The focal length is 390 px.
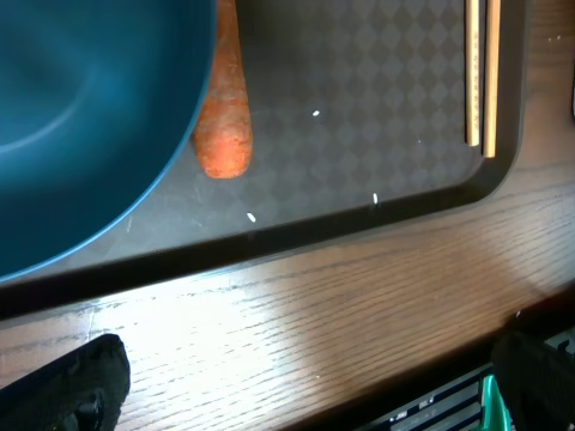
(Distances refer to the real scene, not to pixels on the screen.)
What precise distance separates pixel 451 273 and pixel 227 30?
23.4cm

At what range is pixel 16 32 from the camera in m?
0.165

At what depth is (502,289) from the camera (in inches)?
12.66

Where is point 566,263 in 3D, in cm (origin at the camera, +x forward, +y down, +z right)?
(34.6, 4.5, 26.0)

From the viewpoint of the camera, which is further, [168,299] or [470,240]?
[470,240]

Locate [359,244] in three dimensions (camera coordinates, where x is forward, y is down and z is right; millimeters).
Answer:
(258, 20, 49)

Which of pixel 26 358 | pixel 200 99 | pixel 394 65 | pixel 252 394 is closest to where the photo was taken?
pixel 200 99

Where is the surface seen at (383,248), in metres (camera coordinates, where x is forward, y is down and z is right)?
(0.266, 0.023, 0.067)

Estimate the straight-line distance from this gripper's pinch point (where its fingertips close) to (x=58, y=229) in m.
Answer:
0.115

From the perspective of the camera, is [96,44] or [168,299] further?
[168,299]

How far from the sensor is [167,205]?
8.01 inches

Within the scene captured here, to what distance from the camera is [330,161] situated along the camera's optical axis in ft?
0.758

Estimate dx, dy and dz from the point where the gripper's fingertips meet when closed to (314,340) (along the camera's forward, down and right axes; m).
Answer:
(0.168, 0.051, 0.014)

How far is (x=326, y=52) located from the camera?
0.215 metres

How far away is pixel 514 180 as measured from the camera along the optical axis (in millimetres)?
296

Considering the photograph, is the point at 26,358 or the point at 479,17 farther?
the point at 479,17

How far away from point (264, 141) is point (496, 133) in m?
0.170

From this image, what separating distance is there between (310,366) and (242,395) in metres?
0.049

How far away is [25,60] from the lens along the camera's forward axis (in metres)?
0.168

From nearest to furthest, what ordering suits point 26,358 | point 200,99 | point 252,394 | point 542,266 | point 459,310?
point 200,99 < point 26,358 < point 252,394 < point 459,310 < point 542,266

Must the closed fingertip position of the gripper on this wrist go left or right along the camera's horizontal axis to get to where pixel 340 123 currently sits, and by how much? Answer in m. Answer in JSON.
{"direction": "right", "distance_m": 0.027}

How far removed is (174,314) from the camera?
223 millimetres

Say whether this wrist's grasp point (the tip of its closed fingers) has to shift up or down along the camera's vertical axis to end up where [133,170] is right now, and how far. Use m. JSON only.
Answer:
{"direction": "up", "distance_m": 0.052}

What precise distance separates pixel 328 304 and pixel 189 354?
0.304 feet

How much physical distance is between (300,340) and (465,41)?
0.224 metres

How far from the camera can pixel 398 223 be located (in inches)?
9.87

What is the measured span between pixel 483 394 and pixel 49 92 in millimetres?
366
